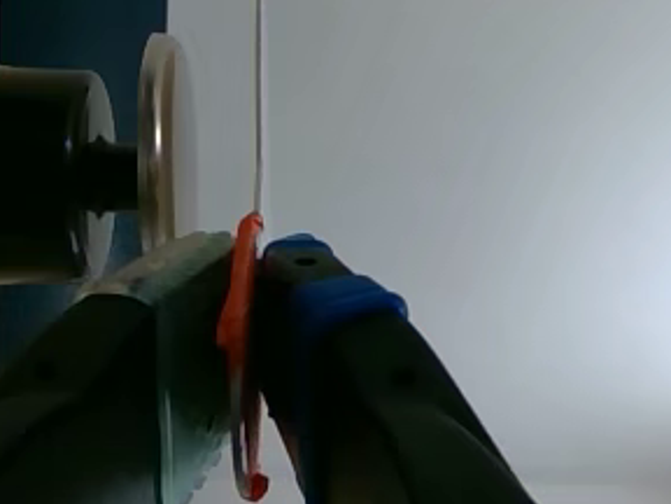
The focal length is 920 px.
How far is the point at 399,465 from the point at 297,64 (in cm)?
115.5

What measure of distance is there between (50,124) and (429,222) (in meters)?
1.37

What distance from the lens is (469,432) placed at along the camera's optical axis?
83mm

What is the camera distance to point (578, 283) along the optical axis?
1.64 m

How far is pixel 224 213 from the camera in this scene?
1.48m

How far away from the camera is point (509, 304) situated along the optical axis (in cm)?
170.3

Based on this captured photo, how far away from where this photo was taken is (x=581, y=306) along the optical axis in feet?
5.60

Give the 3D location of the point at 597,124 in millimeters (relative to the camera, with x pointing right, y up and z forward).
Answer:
(372, 181, 1292)

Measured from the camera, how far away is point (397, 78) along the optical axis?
4.005 feet

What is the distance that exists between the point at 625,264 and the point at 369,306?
156.8cm

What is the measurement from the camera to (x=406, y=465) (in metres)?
0.08

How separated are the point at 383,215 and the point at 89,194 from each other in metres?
1.34

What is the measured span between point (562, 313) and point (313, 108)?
726mm

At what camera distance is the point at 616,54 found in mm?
1178

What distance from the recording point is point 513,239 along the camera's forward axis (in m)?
1.52

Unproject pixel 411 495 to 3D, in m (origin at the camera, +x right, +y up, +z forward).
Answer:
(0.006, -0.020, 0.073)

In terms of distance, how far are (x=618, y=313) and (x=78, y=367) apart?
173.6 cm

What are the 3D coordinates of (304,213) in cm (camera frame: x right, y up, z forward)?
(-5.1, 6.3, 147.5)
